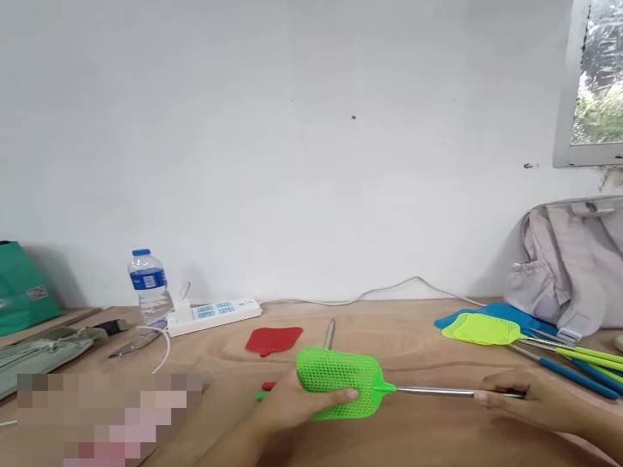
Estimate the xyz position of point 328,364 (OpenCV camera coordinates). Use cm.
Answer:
(2.1, 20.0, 30.1)

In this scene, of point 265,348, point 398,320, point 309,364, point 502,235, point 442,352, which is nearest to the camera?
point 309,364

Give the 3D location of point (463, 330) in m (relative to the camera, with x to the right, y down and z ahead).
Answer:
(0.301, 0.253, 0.490)

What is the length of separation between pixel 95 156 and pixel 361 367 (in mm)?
843

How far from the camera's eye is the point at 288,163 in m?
0.657

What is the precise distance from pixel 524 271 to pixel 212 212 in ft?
2.432

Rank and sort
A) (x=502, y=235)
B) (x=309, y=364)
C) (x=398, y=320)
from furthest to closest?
(x=502, y=235), (x=398, y=320), (x=309, y=364)

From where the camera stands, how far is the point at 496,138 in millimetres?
613

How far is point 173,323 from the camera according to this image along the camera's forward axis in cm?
60.8

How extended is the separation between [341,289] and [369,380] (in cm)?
41.7

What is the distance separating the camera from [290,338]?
1.777 ft

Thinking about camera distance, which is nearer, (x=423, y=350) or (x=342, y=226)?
(x=423, y=350)

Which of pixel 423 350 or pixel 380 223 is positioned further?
pixel 380 223

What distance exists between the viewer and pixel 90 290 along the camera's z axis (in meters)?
0.838

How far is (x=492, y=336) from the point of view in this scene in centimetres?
45.1

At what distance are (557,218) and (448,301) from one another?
0.360m

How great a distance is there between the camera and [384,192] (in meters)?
0.654

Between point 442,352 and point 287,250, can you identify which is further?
point 287,250

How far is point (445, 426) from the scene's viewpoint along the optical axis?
0.291 metres

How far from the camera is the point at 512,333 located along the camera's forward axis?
447 millimetres

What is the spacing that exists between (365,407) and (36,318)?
2.902 feet

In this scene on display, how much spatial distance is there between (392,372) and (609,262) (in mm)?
549

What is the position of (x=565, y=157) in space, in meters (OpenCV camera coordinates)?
(0.643, -0.256, 0.635)
